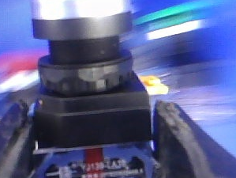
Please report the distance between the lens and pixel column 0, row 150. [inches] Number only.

3.4

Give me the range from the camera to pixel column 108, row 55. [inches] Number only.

4.2

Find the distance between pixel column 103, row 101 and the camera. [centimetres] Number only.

10.5

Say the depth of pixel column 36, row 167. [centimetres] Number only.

10.7

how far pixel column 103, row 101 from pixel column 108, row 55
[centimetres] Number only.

1.2

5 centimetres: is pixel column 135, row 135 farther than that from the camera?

Yes

